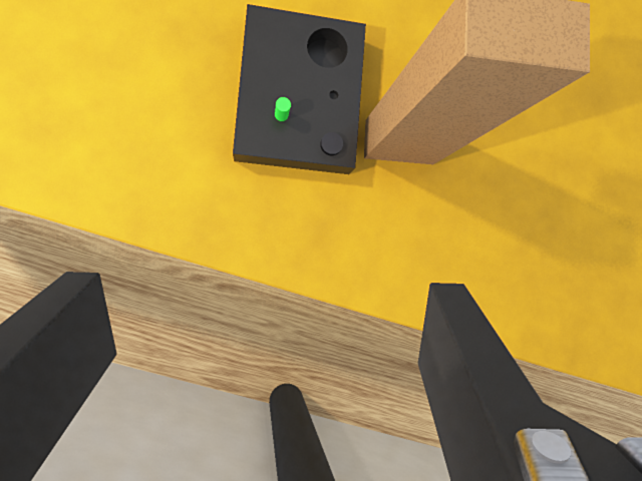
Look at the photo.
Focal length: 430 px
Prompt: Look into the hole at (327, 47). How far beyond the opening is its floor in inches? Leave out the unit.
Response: 0.9

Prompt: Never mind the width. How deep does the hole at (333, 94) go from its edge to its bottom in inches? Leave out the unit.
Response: 0.2

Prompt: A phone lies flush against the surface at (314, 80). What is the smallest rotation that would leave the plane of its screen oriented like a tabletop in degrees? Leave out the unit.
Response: 0

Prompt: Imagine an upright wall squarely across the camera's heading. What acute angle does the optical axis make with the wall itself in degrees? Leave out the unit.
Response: 10

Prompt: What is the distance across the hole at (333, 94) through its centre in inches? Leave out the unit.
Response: 0.4

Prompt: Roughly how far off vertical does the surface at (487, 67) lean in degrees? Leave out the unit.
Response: 0

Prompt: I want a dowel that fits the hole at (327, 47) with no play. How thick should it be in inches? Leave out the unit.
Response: 1.6

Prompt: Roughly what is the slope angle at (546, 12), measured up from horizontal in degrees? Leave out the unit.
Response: 0

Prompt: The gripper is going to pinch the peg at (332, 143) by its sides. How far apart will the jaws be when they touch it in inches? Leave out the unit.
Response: 0.9

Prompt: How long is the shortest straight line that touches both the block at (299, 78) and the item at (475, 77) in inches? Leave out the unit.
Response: 0.5

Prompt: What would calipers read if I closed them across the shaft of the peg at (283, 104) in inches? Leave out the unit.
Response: 0.5

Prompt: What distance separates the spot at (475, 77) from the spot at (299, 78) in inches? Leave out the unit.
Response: 8.2

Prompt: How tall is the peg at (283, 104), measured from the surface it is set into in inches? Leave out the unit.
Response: 1.1

